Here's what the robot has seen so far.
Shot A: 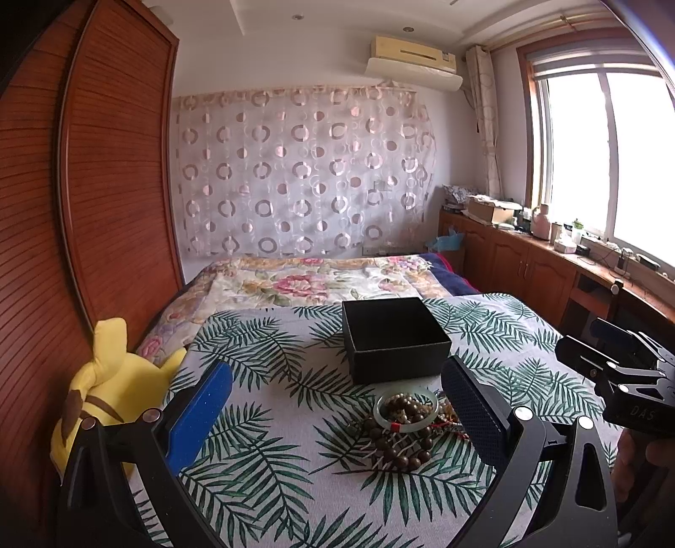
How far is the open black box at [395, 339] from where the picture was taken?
Approximately 15.7 in.
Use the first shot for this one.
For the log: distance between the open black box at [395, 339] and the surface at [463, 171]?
Approximately 94.4 in.
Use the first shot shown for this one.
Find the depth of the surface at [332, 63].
Approximately 63.2 in.
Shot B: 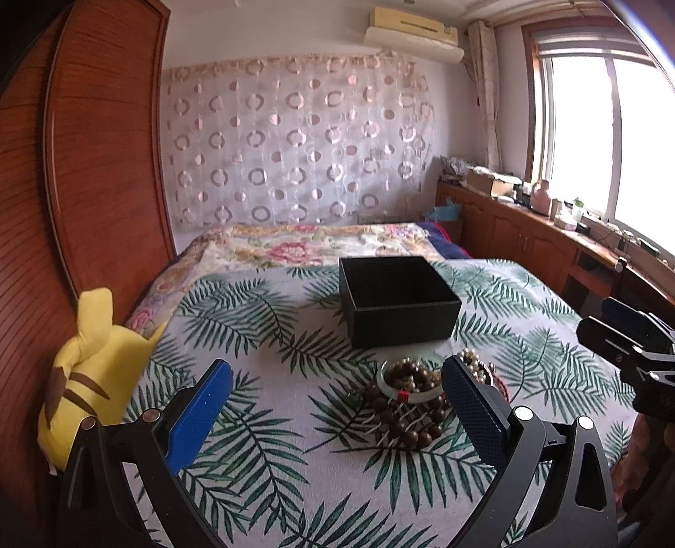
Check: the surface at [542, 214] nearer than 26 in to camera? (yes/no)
No.
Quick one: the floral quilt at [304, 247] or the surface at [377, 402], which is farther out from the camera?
The floral quilt at [304, 247].
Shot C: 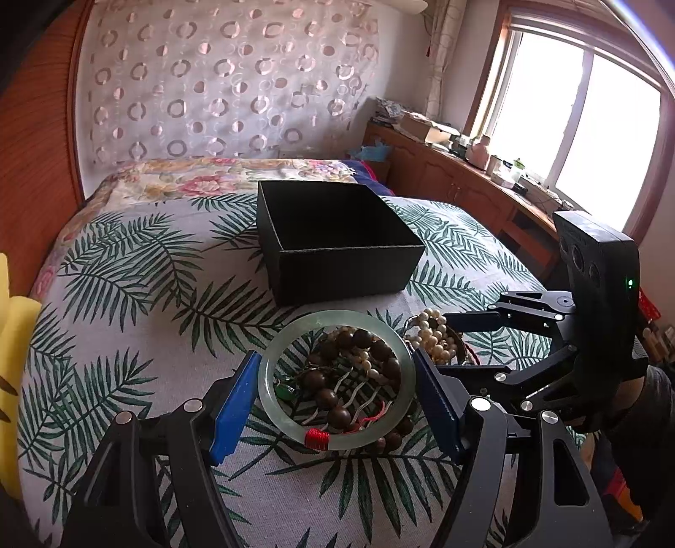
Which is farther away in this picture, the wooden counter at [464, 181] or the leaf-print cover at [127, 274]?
The wooden counter.
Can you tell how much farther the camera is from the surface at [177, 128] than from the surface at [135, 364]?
Approximately 48.4 in.
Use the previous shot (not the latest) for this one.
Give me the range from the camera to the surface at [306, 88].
Approximately 62.9 in.
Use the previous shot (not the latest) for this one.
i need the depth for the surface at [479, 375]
Approximately 8.9 in.
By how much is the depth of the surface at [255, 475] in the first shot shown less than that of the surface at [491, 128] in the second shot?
55.5 in.
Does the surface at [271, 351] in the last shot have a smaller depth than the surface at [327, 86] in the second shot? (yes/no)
Yes.
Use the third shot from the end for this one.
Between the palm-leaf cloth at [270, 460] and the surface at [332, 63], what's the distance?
Approximately 98.7 in.
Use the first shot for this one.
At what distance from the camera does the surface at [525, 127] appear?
Approximately 54.0 in.
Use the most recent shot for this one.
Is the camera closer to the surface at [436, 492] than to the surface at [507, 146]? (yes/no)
Yes.
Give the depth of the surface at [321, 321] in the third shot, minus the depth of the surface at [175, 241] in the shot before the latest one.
-73.7 in.
